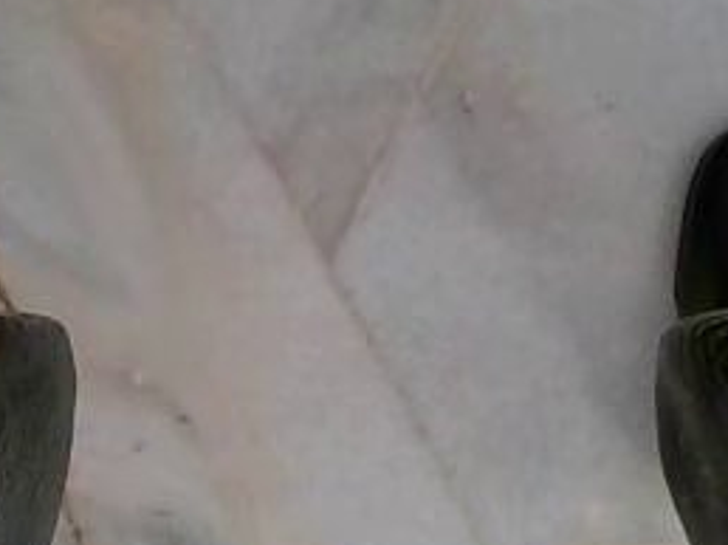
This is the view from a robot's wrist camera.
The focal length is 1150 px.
Query: Tell me the distance from the viewpoint to the point at x=215, y=467. Use cm.
Result: 66.4
Query: Tell me the distance from the viewpoint to the point at x=342, y=416. Use cm.
Result: 65.1
Query: Guess how far the point at x=351, y=264 is from the lens. Use cm.
Result: 64.6
Query: Is the separation between the point at x=297, y=40 and the camera under 33 centimeters? (Y/N)
Result: N
Query: At what distance from the camera does the point at x=492, y=405 appear? Use cm.
Result: 63.9
Query: So is the point at x=18, y=264 further from the camera than 200 centimeters, would you say? (Y/N)
Result: N
